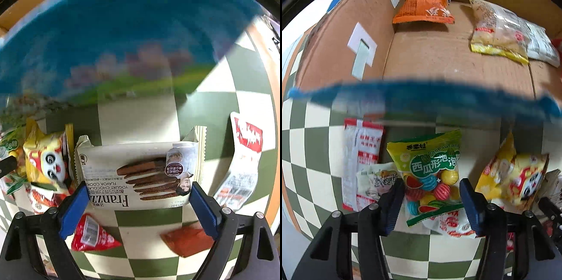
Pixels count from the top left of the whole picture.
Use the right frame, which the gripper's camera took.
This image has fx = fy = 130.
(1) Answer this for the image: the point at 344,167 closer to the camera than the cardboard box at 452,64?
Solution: no
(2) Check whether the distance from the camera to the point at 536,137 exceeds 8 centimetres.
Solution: yes
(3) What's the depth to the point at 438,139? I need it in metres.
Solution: approximately 0.116 metres
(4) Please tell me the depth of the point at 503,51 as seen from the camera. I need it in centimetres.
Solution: approximately 11.7 centimetres
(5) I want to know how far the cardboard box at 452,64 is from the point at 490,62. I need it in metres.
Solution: approximately 0.049 metres
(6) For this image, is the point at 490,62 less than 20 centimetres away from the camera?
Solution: yes
